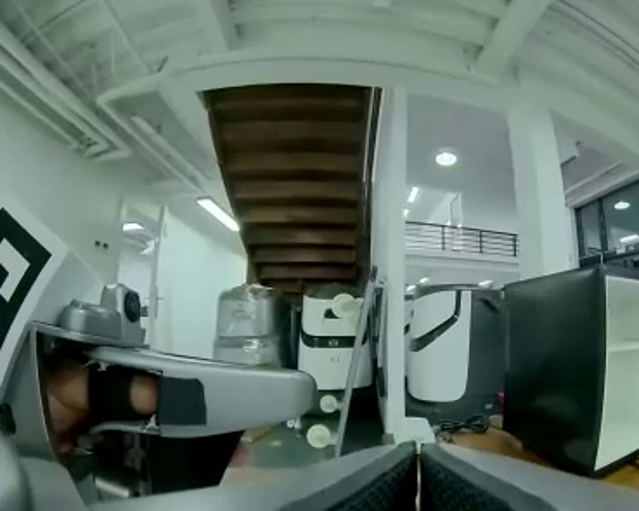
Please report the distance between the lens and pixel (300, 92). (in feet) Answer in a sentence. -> The distance from the camera to pixel (300, 92) is 9.8 feet.
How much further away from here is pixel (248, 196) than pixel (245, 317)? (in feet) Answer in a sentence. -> The range offset of pixel (248, 196) beyond pixel (245, 317) is 2.1 feet.
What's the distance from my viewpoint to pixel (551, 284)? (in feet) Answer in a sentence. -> Pixel (551, 284) has a depth from the camera of 2.1 feet.
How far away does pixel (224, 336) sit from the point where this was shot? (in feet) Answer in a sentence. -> Pixel (224, 336) appears at a camera distance of 10.7 feet.
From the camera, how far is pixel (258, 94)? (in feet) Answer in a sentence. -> The picture puts pixel (258, 94) at a depth of 10.0 feet.
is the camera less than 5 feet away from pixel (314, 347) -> No
